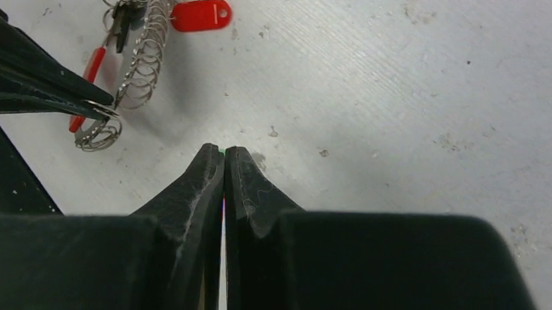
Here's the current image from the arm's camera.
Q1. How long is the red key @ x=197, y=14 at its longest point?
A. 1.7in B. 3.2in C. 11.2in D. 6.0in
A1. A

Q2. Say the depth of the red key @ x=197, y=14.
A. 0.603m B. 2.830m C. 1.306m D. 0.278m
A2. D

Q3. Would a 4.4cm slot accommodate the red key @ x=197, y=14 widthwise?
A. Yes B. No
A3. A

